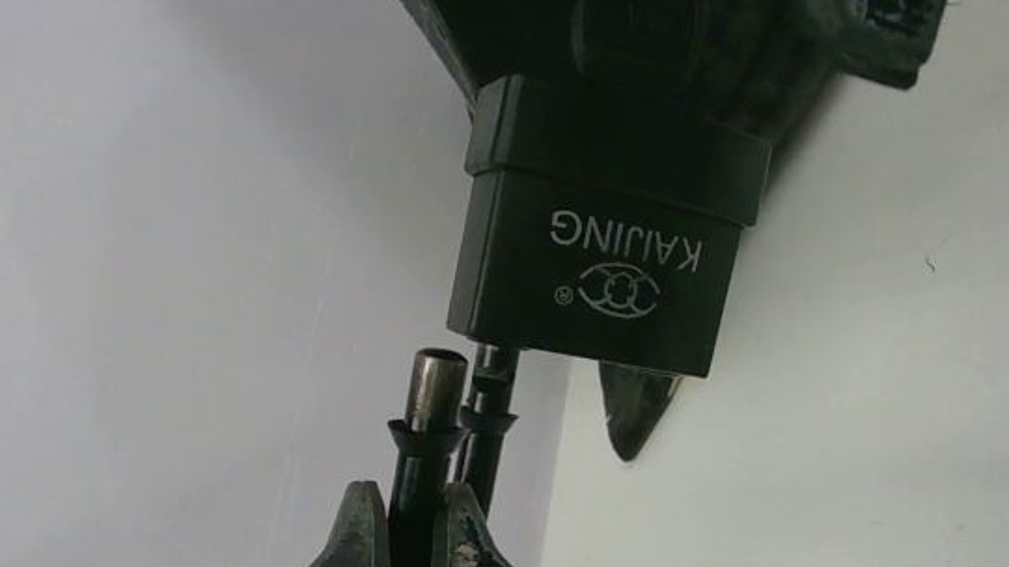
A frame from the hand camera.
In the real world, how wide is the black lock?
5.1 centimetres.
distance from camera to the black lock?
14.7 centimetres.
